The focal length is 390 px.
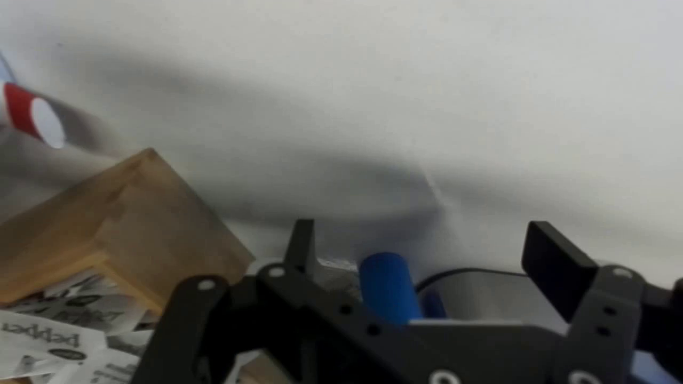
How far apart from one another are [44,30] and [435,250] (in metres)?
0.20

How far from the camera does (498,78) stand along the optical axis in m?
0.17

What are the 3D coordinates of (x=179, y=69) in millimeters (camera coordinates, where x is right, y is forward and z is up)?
(-64, 152, 48)

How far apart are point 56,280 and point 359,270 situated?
143 mm

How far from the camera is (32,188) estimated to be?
0.18 meters

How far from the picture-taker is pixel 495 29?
15.3 cm

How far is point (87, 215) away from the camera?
14.2cm

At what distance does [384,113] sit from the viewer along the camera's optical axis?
171mm

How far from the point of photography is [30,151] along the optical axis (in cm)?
16.6

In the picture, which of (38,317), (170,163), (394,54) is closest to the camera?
(38,317)

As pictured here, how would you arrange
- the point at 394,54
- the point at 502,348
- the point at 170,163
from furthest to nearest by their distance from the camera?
the point at 170,163
the point at 394,54
the point at 502,348

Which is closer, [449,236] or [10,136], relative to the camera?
[10,136]

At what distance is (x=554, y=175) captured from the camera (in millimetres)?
200

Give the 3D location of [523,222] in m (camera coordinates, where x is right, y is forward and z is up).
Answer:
(0.099, 0.217, -0.016)

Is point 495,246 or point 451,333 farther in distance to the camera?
point 495,246

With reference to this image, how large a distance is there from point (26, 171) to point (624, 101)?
10.52 inches

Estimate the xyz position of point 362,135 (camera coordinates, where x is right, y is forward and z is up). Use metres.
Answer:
(0.008, 0.176, 0.026)

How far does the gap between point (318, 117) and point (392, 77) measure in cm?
3.5

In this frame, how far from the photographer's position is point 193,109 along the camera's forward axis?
0.532ft

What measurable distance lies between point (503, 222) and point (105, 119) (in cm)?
20.0

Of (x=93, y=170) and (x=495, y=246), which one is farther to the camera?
(x=495, y=246)

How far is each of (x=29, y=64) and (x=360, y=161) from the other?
0.442ft

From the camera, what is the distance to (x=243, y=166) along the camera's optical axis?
0.18 meters
